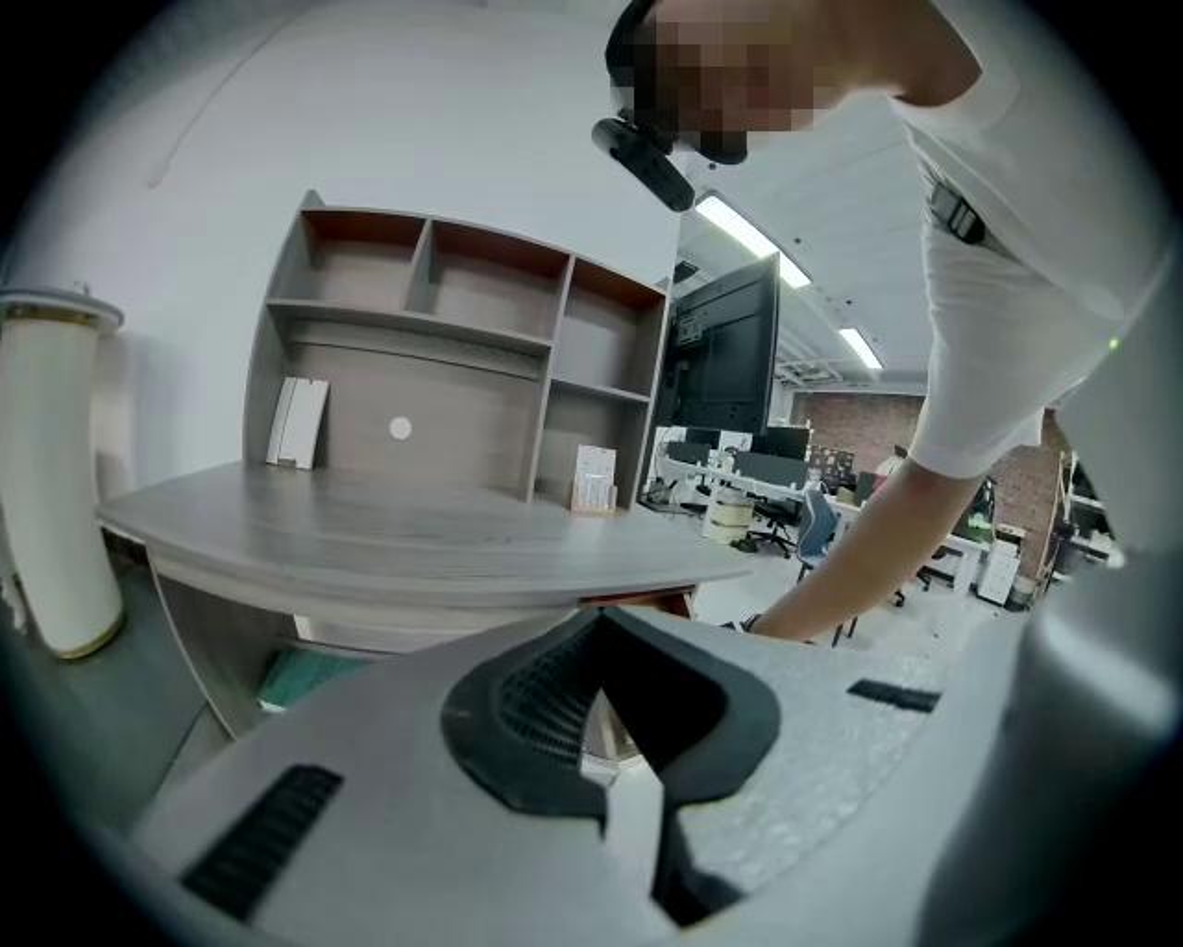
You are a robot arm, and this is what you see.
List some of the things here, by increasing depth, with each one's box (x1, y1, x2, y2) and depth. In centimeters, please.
1. black monitor: [654, 255, 780, 433]; 102.6 cm
2. blue office chair: [797, 490, 858, 647]; 140.3 cm
3. black monitor: [750, 427, 810, 461]; 221.0 cm
4. black office chair: [739, 498, 799, 559]; 276.9 cm
5. black monitor: [684, 427, 721, 449]; 346.1 cm

